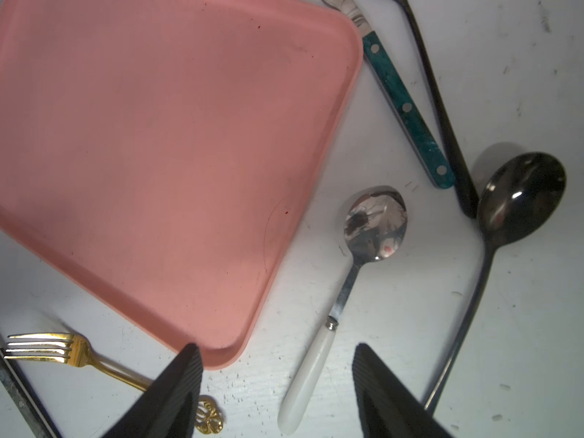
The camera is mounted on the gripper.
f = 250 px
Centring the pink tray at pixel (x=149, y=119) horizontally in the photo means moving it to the right.
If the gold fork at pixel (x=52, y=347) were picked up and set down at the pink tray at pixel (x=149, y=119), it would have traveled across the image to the right.
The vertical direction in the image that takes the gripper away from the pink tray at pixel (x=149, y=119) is down.
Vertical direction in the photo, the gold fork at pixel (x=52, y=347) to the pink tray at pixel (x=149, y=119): up.
